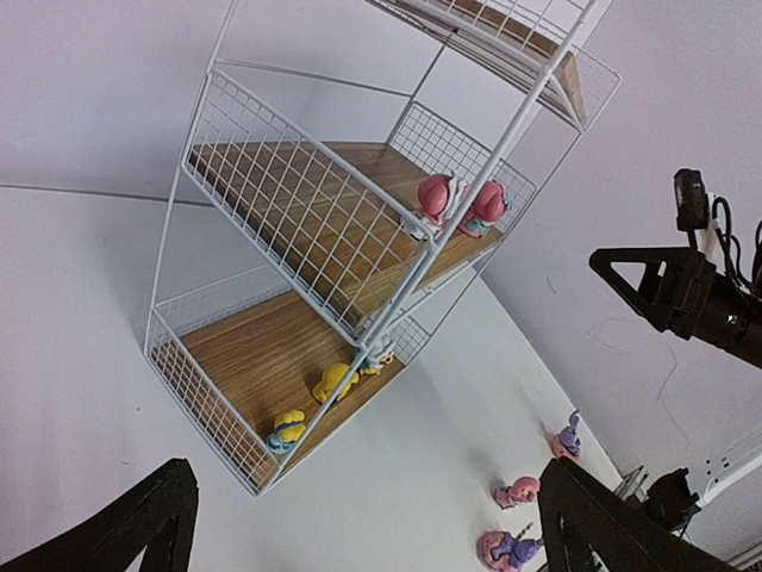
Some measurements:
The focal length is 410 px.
<question>Once the picture is given a quarter turn to the left, is the pink toy near [491, 205] positioned higher or lower than the yellow toy near [289, 423]?</question>
<answer>higher</answer>
<question>After a horizontal mirror of the image, is the pink toy near [491, 205] found to the left or right of the yellow toy near [289, 423]?</question>
<answer>left</answer>
<question>If a banner gradually covered the image from the top down, which of the pink toy near [491, 205] or the yellow toy near [289, 423] would be hidden first?</question>
<answer>the pink toy</answer>
<question>If you scatter-plot the objects' pixel coordinates on matplotlib's default y-up axes without inverting them, which of the pink toy near [491, 205] or the yellow toy near [289, 423] is plotted lower?</question>
<answer>the pink toy</answer>
